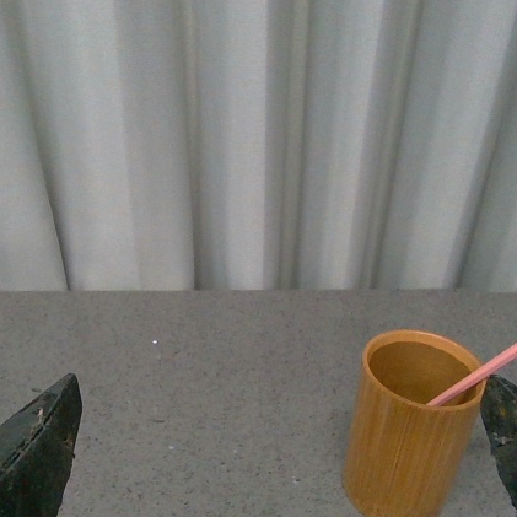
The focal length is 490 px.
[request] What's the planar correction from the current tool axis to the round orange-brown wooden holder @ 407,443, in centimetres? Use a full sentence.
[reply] You point straight at the round orange-brown wooden holder @ 407,443 after moving 10.9cm to the right and 18.9cm down.
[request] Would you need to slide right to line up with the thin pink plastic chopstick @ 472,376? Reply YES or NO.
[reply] YES
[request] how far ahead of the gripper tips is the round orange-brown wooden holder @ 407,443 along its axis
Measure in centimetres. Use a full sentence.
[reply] The axial distance from the jaws to the round orange-brown wooden holder @ 407,443 is 15.0cm.
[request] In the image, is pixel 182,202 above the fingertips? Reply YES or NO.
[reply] YES.
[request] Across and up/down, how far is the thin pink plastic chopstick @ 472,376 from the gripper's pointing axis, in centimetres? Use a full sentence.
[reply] The sideways and vertical offset from the gripper's axis to the thin pink plastic chopstick @ 472,376 is 15.2cm to the right and 15.0cm down.
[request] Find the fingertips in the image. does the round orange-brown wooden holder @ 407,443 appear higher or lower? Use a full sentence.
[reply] In the image, the round orange-brown wooden holder @ 407,443 appears lower than the fingertips.
